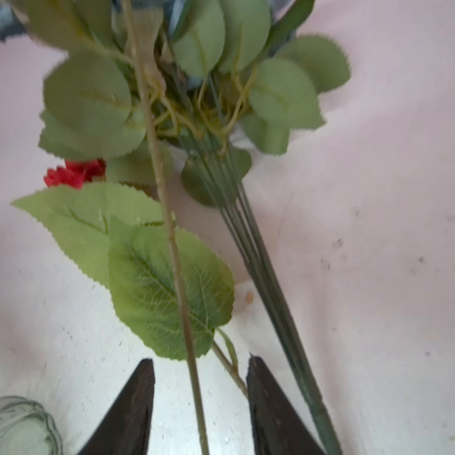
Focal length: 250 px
<question>If this image were rotated 180 degrees, on which side of the red bloom at (80,173) would the stem at (231,368) be, right or left?</question>
<answer>left</answer>
<question>To shove the red bloom at (80,173) toward the middle of the image, which side of it do you press on, left or right?</question>
<answer>left</answer>
